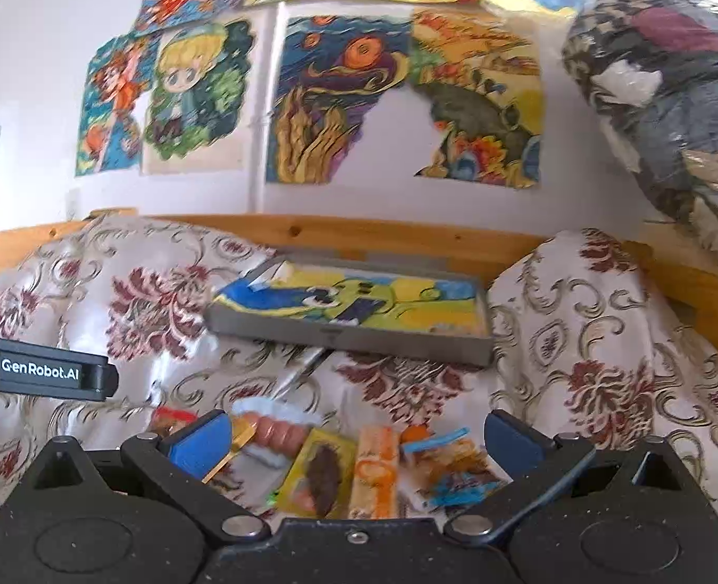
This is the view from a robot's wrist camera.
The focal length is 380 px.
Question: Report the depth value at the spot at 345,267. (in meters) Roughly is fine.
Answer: ~0.69 m

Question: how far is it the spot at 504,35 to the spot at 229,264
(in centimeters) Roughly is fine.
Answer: ~69 cm

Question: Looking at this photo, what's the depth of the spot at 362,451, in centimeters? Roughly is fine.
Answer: ~31 cm

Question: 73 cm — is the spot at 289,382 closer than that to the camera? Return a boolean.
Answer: true

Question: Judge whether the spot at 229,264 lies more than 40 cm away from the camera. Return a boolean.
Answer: true

